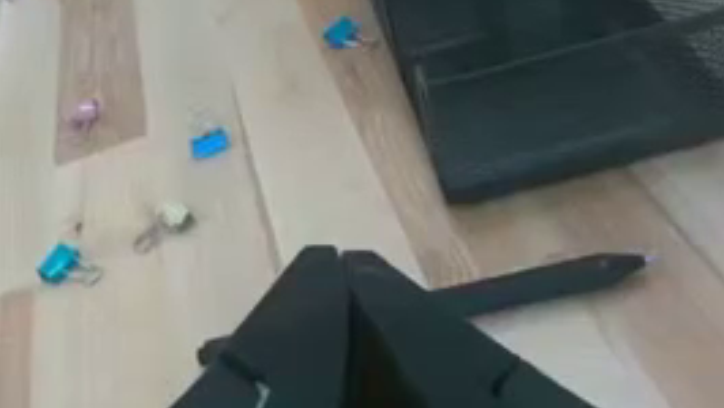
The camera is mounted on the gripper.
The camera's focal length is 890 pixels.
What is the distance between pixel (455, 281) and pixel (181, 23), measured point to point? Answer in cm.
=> about 25.0 centimetres
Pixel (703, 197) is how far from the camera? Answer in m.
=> about 0.295 metres
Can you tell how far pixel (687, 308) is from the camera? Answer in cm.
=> about 26.6 centimetres
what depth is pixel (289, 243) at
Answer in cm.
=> about 32.0 centimetres
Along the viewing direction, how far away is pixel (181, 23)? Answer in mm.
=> about 467 millimetres
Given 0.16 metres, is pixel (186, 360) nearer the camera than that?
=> no
